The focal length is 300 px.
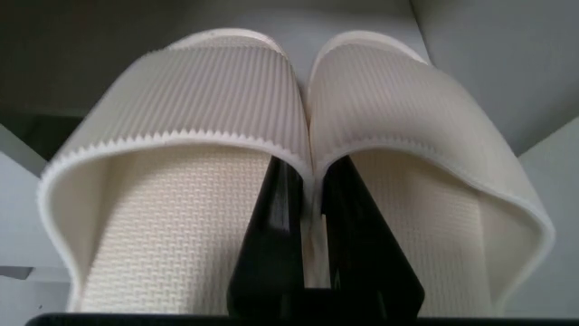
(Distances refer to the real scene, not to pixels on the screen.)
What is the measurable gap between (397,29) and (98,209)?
11.46 inches

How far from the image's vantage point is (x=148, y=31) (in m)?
0.262

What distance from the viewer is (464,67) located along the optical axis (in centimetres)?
21.1

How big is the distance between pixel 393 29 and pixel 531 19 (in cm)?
14.5

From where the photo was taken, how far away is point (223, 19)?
279mm

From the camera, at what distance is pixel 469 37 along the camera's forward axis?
0.206m

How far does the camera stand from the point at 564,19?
0.444 ft

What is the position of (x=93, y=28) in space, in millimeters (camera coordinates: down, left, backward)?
(-117, 170, -257)

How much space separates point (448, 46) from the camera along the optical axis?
0.767 ft

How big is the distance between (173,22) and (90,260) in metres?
0.230

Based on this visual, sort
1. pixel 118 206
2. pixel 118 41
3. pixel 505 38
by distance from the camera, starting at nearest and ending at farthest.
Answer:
1. pixel 118 206
2. pixel 505 38
3. pixel 118 41

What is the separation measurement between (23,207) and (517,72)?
306 mm

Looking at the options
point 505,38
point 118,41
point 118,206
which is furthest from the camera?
point 118,41

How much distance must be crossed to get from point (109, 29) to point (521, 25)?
0.305 meters

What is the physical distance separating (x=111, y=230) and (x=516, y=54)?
221 mm

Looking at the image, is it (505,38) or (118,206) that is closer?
(118,206)

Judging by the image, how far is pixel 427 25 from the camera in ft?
0.882

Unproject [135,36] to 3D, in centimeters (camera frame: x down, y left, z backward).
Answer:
(-11.0, 13.4, -25.8)

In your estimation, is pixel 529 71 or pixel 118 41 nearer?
pixel 529 71

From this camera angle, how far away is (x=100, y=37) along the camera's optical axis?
254 mm

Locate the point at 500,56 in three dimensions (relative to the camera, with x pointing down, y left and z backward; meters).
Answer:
(-0.063, -0.129, -0.175)

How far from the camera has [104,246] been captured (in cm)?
11.2
